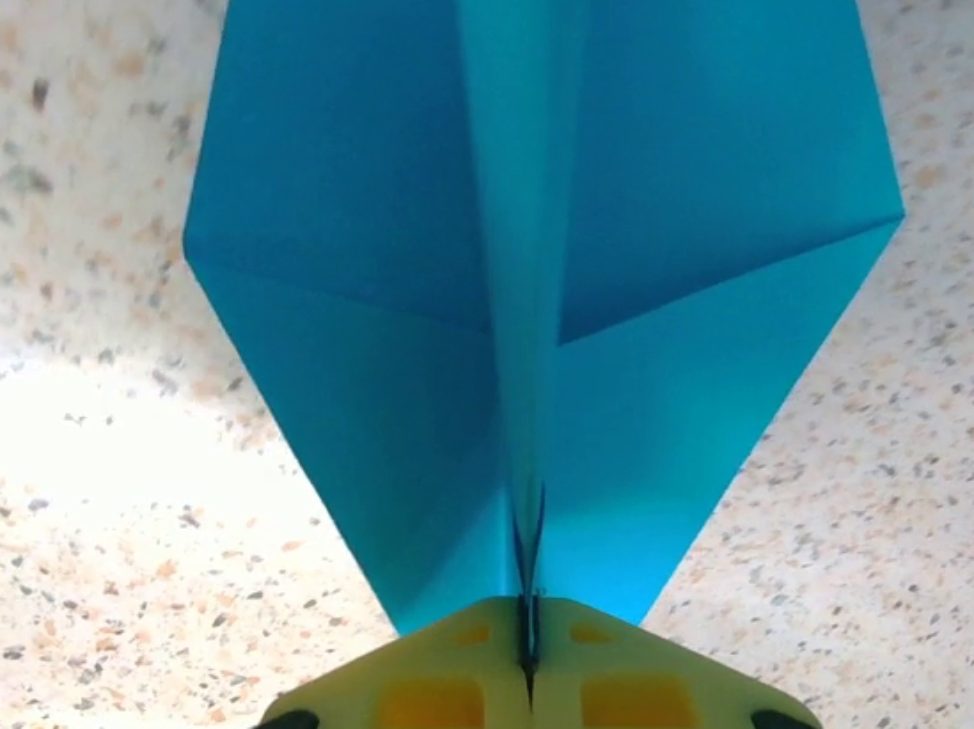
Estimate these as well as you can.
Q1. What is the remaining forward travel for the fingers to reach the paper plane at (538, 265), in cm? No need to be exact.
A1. 4 cm

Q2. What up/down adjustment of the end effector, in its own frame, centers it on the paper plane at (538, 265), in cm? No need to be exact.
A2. up 4 cm

